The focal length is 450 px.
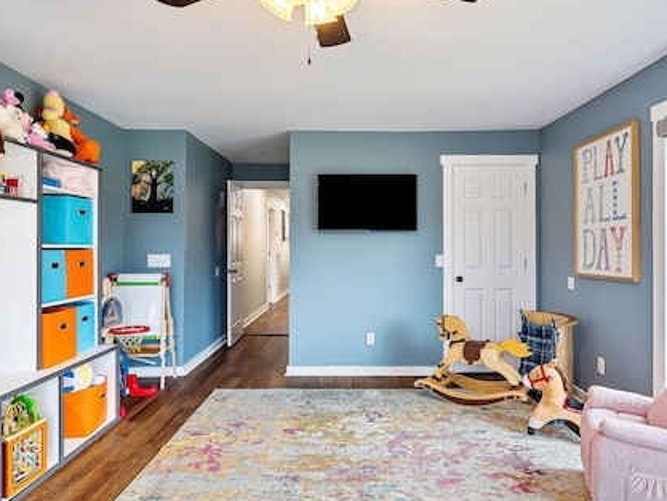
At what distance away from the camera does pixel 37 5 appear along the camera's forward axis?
212 centimetres

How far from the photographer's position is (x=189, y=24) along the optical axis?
7.45ft

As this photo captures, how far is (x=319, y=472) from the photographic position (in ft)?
8.05

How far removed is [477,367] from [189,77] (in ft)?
11.4

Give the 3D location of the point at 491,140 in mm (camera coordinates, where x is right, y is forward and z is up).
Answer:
(1509, 4226, 1049)

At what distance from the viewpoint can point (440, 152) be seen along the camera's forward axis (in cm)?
425

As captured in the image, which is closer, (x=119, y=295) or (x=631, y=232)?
(x=631, y=232)

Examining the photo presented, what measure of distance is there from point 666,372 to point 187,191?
4.05m

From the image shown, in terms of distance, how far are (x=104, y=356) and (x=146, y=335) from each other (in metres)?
0.91

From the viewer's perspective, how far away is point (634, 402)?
7.46ft

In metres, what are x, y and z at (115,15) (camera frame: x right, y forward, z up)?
(-1.04, 2.19, 1.13)

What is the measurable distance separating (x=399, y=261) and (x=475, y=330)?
3.20 ft

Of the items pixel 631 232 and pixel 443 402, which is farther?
pixel 443 402

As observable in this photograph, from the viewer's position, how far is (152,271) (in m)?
4.40

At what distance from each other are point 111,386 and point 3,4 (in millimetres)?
2268

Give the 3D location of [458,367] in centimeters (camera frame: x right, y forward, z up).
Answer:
(120, 428, -111)

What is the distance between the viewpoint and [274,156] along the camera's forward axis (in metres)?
5.58

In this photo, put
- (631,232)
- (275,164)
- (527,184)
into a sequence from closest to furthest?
1. (631,232)
2. (527,184)
3. (275,164)

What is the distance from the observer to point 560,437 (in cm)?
285

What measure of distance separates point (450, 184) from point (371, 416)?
2.22 m

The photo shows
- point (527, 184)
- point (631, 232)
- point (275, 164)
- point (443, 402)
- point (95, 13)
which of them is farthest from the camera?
point (275, 164)

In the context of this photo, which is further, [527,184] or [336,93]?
[527,184]

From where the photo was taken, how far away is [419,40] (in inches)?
94.6
